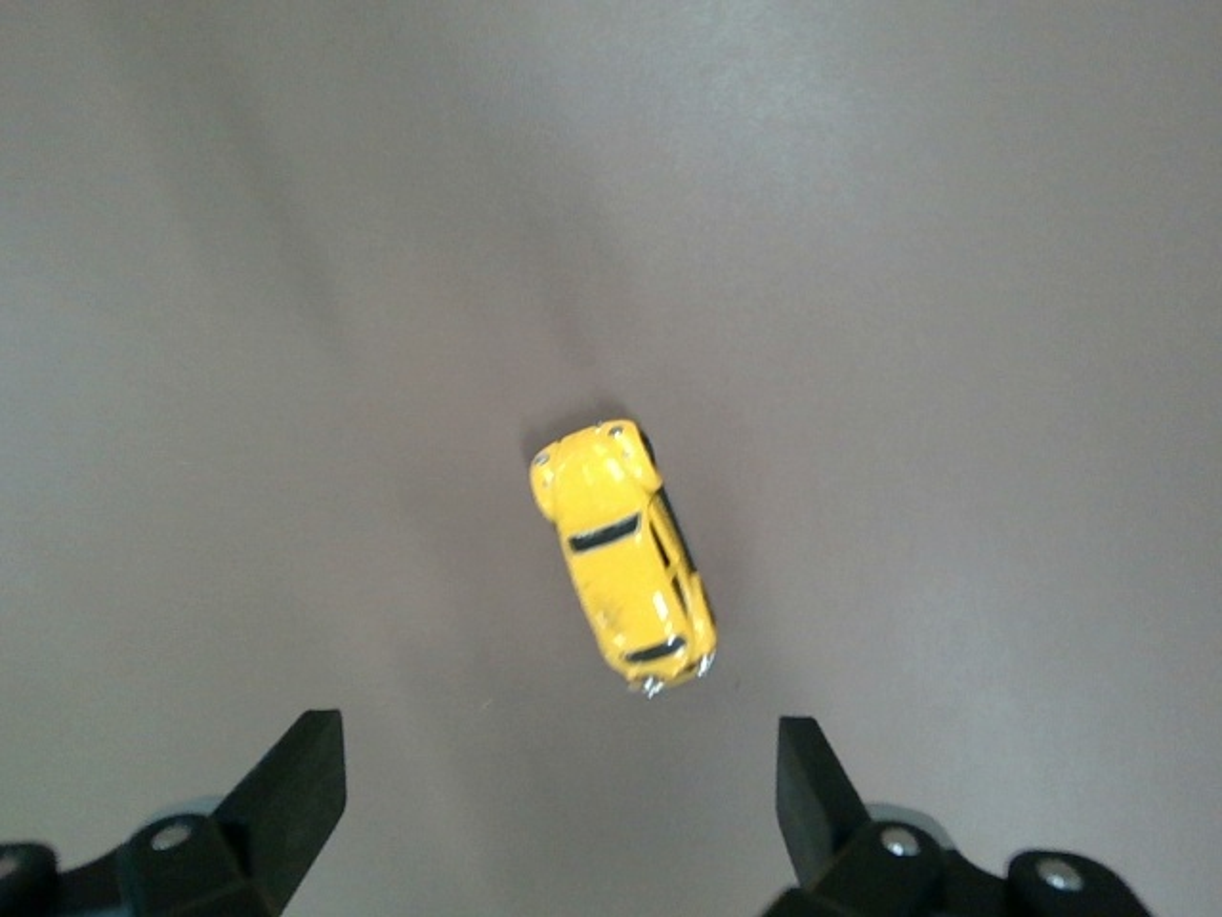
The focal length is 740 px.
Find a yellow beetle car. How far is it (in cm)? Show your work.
Position in the image: (596, 478)
Edge pixels: (576, 431), (677, 683)
Size in the image = √((677 − 576)² + (683 − 431)²) = 271 px
Real size ≈ 10.9 cm
Depth = focal length × real size ÷ size in the image = 740 × 10.9 ÷ 271 = 29.8 cm
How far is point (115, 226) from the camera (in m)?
0.303
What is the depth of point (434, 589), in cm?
31.7
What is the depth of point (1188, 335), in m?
0.268
